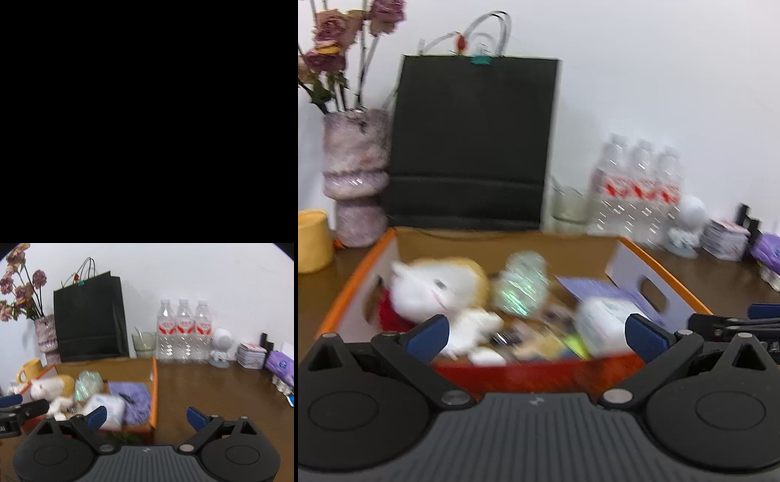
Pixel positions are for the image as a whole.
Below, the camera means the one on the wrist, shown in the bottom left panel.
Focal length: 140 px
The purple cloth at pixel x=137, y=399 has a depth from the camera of 27.6cm.
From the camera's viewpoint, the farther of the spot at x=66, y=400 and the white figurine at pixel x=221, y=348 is the white figurine at pixel x=221, y=348.
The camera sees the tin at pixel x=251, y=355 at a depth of 39.2cm.
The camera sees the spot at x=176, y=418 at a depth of 25.4cm.
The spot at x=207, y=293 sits 38.7cm from the camera.
